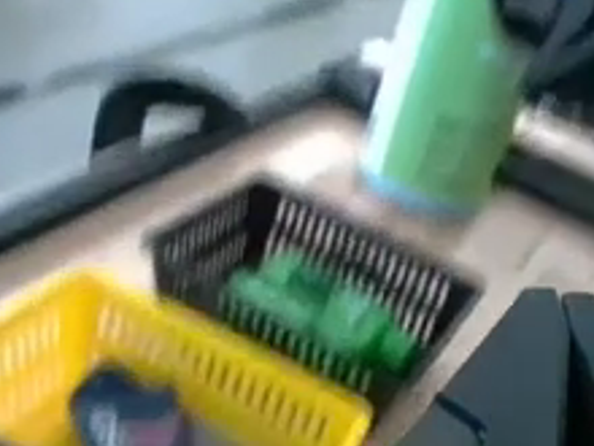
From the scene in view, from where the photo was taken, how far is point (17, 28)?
289.8 cm

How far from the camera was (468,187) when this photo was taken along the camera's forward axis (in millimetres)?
646

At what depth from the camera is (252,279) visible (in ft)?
1.660

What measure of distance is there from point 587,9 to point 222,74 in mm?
2586

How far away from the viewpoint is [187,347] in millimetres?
410

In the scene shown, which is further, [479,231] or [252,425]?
[479,231]

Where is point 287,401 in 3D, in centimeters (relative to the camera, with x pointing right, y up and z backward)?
(-0.2, -7.8, -39.4)

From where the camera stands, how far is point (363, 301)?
498mm

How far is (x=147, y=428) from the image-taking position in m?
0.384

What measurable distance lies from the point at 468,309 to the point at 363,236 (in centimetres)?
8.1

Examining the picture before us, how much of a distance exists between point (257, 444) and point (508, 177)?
0.396 meters

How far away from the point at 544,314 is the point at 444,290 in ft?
1.345

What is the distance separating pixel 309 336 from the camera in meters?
0.431

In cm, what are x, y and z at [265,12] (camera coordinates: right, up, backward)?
(-10.9, 83.2, -352.8)

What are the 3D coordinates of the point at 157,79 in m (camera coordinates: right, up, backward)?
(-0.095, 0.102, -0.649)

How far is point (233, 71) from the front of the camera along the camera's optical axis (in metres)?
2.982

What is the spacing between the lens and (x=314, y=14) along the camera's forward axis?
3621 mm

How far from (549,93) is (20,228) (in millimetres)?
301

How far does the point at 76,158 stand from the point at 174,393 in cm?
199.2
